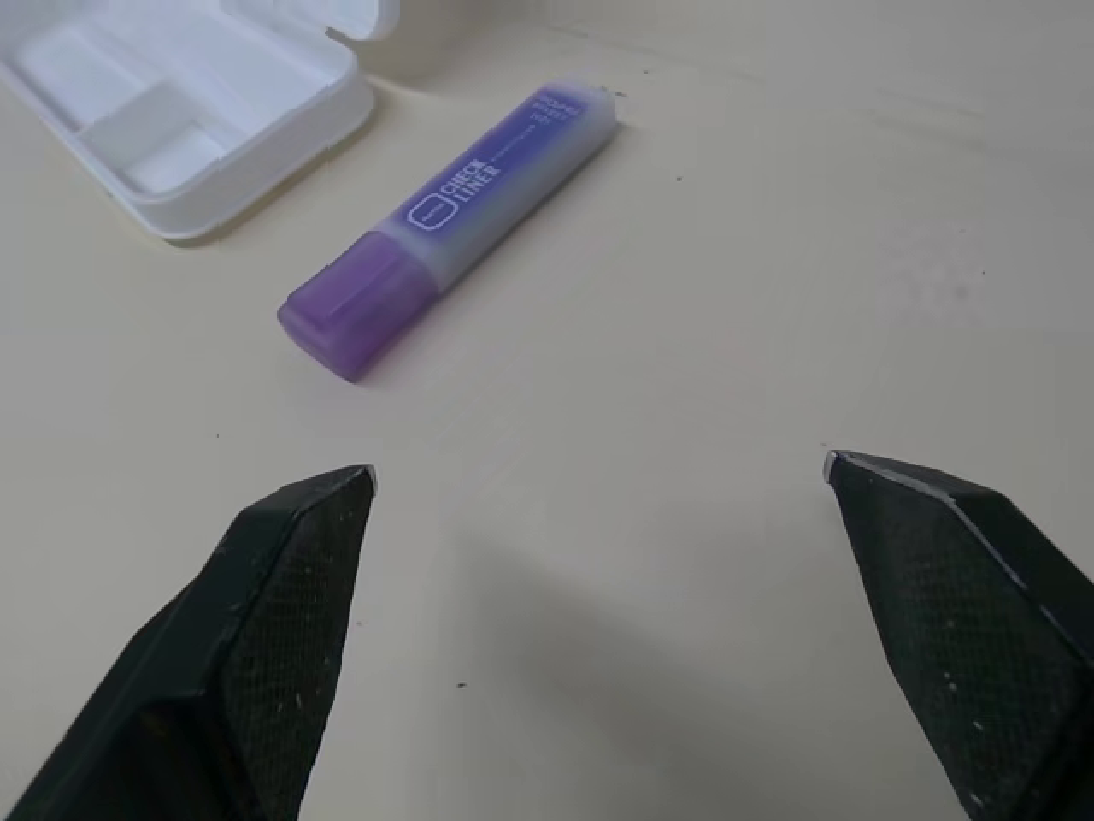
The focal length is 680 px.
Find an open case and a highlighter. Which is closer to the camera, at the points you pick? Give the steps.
Open case: pixel (197, 103), depth: about 23.2 cm
Highlighter: pixel (448, 223), depth: about 17.5 cm
Comparison: 17.5 < 23.2
Answer: highlighter
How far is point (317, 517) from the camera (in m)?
0.08
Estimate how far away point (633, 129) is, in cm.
19.9
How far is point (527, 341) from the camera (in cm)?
16.7
